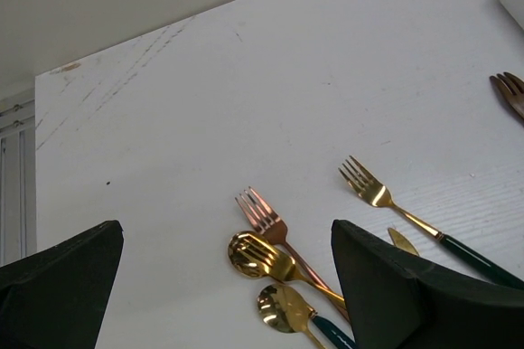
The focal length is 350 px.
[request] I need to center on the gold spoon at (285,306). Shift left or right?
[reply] right
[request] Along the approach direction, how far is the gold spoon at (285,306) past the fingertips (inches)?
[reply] about 1.4in
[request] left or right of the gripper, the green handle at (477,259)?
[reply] right
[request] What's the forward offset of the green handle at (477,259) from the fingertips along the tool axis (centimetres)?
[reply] about 5.7cm
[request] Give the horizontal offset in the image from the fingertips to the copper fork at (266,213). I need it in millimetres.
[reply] right: 35mm
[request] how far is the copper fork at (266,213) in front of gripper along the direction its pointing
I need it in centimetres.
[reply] about 12.0cm
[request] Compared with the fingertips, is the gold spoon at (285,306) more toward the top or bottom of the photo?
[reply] bottom
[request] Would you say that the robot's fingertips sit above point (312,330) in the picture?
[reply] yes
